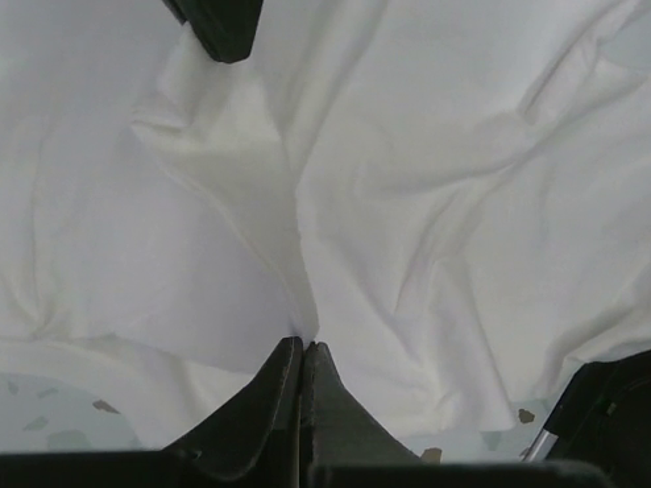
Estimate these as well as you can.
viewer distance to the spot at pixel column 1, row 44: 23.8 cm
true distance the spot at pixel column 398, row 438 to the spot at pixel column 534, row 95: 20.5 cm
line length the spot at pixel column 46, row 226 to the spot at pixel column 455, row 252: 21.0 cm
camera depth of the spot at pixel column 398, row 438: 30.1 cm
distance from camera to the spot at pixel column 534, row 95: 26.0 cm
